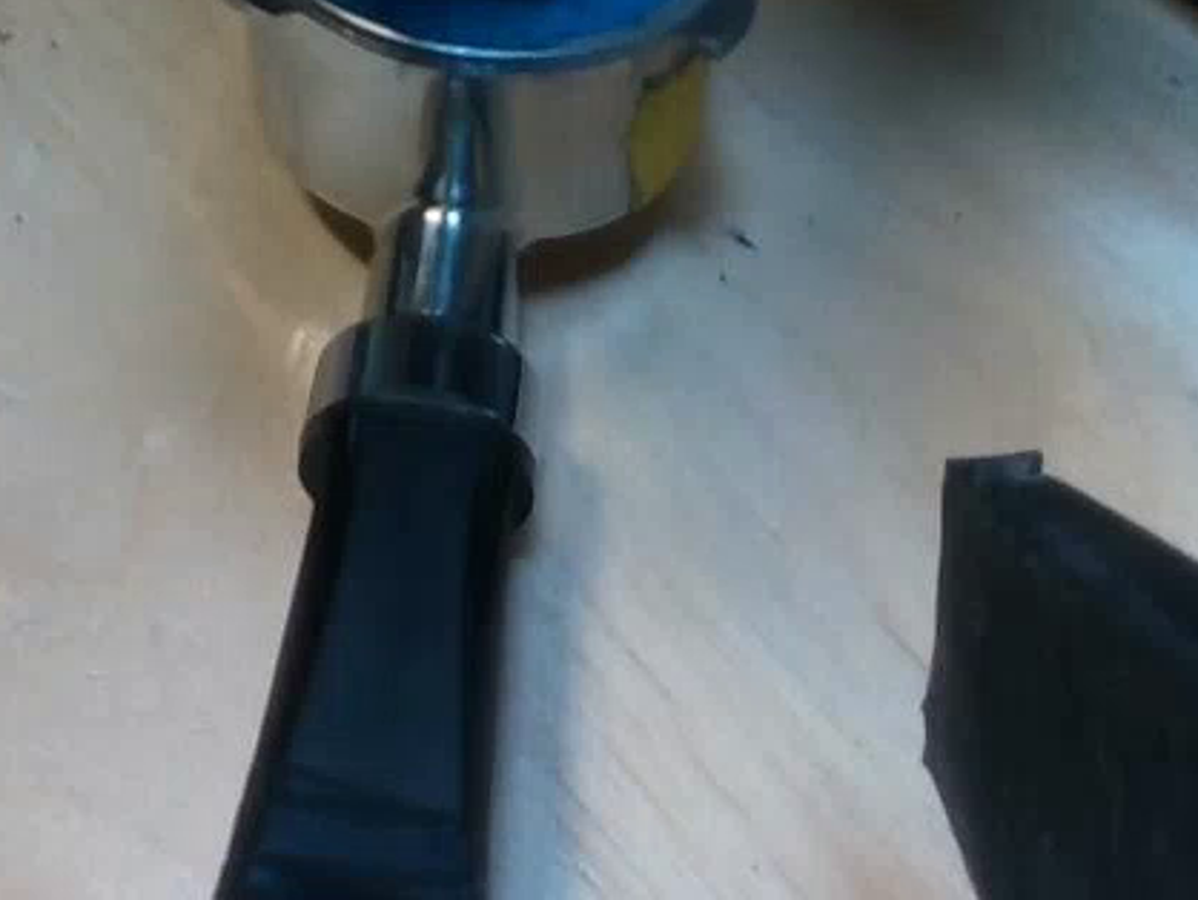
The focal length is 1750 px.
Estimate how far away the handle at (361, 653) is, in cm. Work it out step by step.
True span ≈ 2.0 cm
Endpoints: (285, 644), (495, 669)
Span in the image = √((495 - 285)² + (669 - 644)²) = 211 px
Distance = focal length · true span / span in the image = 1750 · 2.0 / 211 = 16.6 cm
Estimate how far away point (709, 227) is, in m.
0.230
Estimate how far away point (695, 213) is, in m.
0.231
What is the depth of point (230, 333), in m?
0.218
